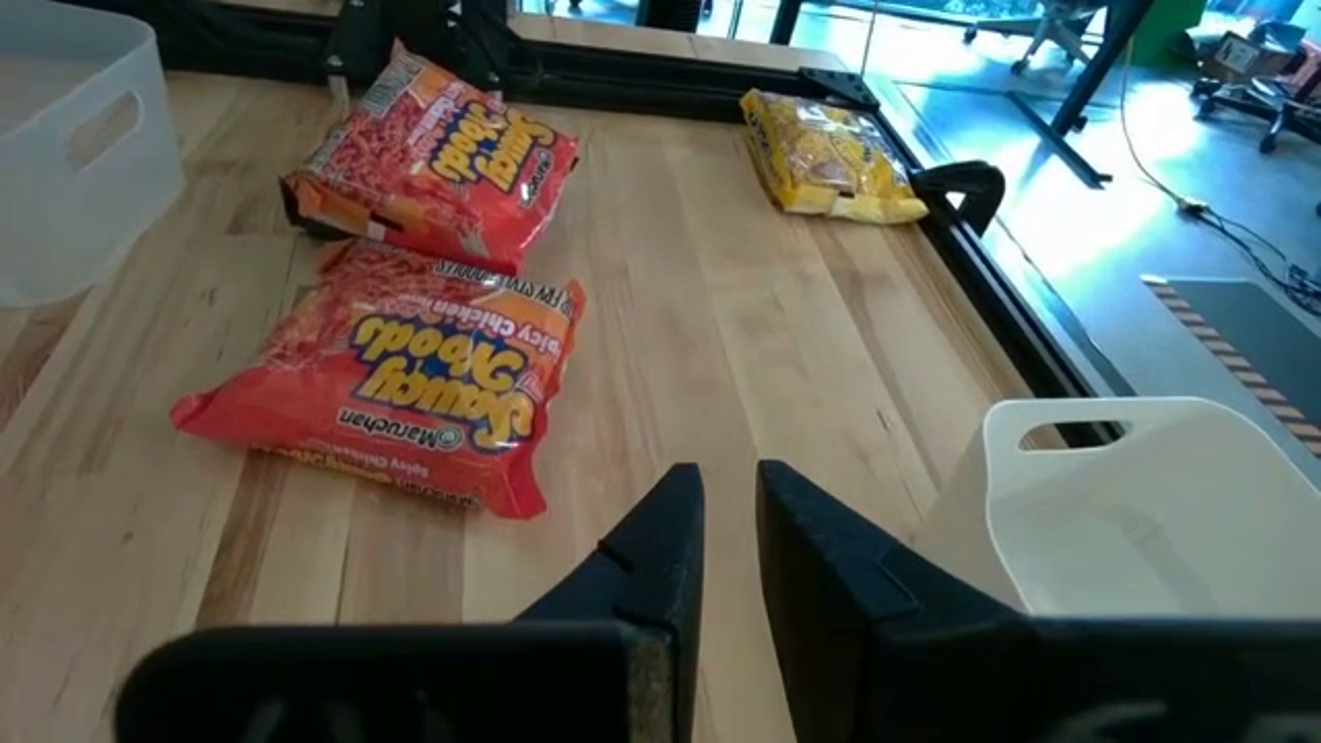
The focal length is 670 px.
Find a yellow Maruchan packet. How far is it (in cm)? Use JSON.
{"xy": [832, 174], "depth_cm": 46.8}
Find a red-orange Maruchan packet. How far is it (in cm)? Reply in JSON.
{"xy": [397, 391], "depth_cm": 27.0}
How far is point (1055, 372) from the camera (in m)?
0.382
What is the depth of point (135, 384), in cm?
28.6
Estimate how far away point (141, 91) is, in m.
0.321
